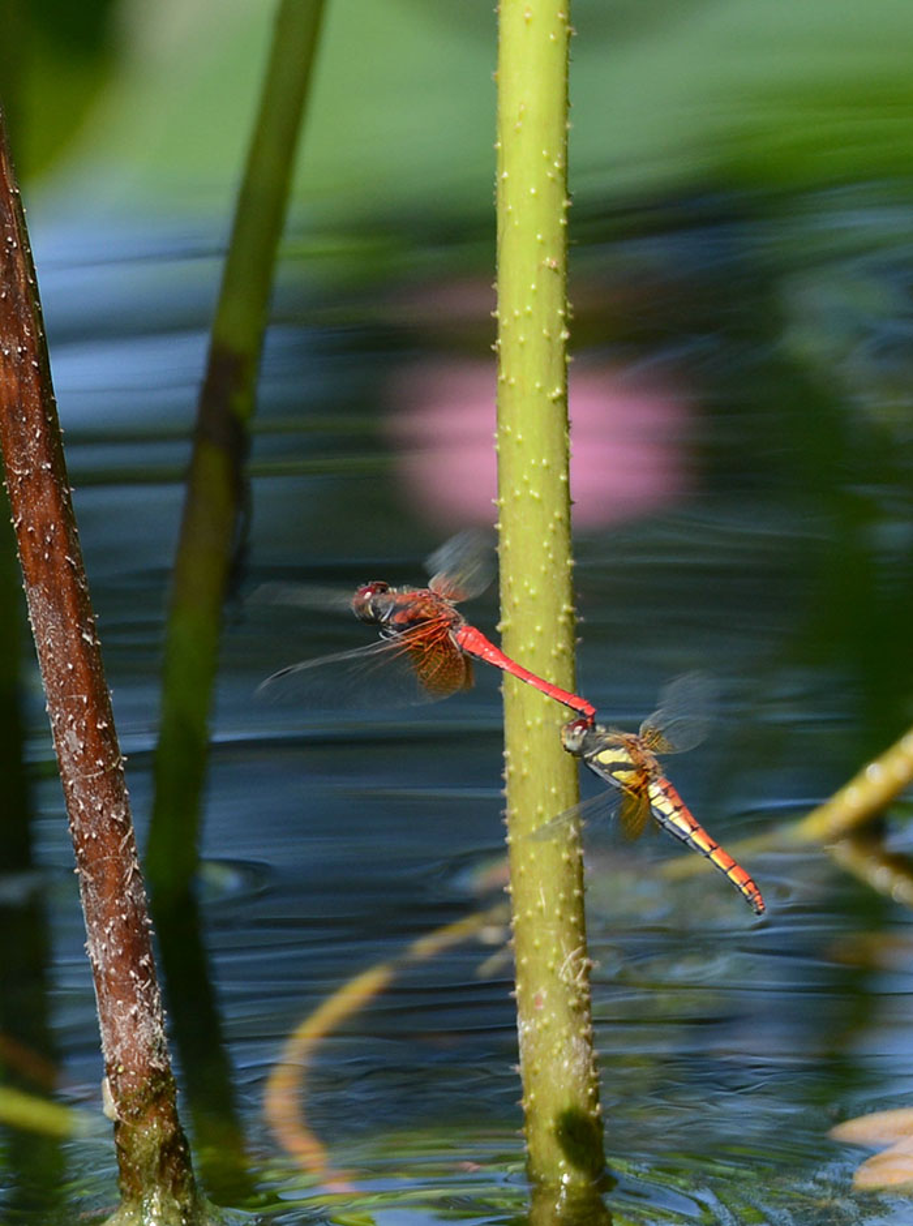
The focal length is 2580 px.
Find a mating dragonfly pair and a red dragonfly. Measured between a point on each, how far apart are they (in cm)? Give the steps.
Mating dragonfly pair: pixel (445, 671), depth ≈ 32.9 cm
Red dragonfly: pixel (421, 641), depth ≈ 33.0 cm
Difference in the image plane ≈ 0.5 cm
Depth difference = 33.0 - 32.9 = 0.1 cm
Distance = √(difference in the image plane² + depth difference²) = √(0.5² + 0.1²) = 0.5 cm
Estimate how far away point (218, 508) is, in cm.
40.0
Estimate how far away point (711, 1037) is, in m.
0.36
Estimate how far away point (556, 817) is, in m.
0.28
